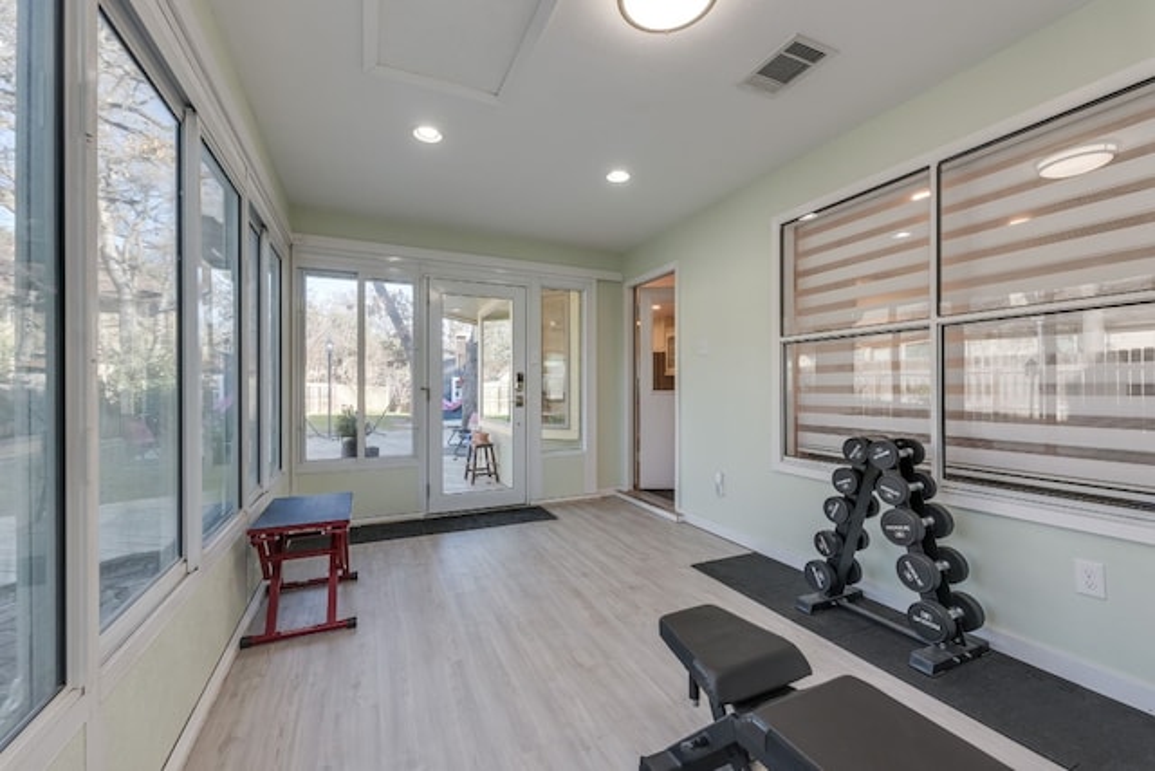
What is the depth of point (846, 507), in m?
2.577
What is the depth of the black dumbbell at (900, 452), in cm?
230.5
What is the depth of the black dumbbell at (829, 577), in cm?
261.9
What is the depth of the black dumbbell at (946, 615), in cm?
209.4
